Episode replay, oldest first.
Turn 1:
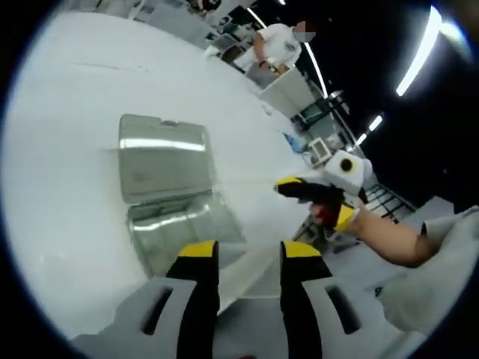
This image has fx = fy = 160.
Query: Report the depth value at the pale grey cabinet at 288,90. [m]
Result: 1.143 m
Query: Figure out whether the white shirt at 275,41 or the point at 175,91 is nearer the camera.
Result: The point at 175,91
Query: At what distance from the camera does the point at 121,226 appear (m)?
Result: 0.156 m
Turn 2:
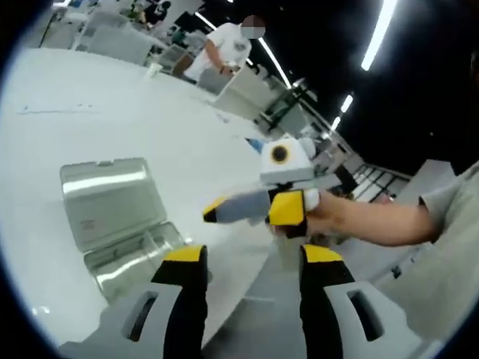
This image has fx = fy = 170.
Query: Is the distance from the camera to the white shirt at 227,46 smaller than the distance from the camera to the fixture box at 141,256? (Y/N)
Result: N
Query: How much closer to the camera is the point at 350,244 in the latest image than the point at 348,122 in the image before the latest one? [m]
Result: 2.353 m
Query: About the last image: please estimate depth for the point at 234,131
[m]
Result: 1.013 m
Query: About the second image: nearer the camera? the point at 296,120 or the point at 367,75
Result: The point at 367,75
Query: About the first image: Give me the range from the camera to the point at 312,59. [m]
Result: 3.481 m
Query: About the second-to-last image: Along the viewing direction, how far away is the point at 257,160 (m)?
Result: 0.550 m
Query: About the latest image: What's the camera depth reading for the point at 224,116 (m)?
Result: 1.129 m
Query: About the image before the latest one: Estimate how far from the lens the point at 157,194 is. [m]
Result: 0.190 m
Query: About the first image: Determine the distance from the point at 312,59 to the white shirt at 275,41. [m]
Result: 3.617 m
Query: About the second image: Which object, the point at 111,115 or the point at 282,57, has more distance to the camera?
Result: The point at 282,57
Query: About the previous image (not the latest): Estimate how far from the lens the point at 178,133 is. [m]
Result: 0.236 m
